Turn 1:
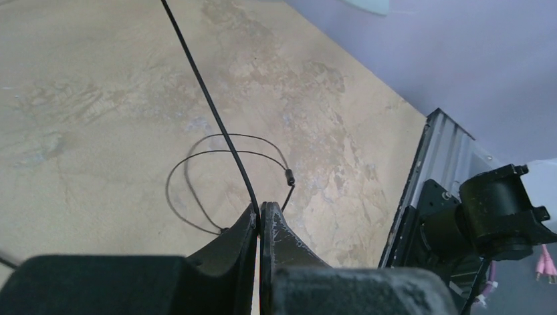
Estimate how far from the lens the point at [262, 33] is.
About 48.3 cm.
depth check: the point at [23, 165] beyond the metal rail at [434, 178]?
Nope.
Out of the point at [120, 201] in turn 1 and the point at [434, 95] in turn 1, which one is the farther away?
The point at [434, 95] in turn 1.
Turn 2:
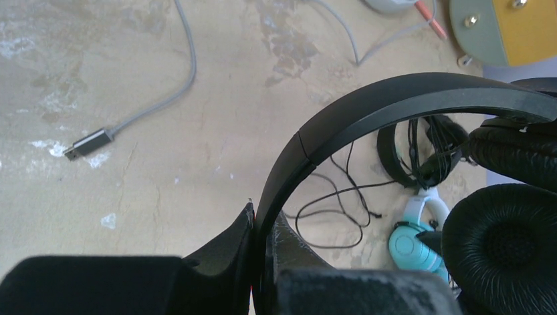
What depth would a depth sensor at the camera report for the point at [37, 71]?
About 30.0 cm.
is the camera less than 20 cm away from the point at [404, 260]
Nope.
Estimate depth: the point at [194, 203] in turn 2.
About 36.6 cm.
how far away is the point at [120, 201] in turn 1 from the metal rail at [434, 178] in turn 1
About 45.7 cm.
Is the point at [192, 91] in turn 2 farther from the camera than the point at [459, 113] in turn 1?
Nope.
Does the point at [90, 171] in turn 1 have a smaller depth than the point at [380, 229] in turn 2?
Yep.
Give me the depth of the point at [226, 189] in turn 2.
About 38.6 cm.
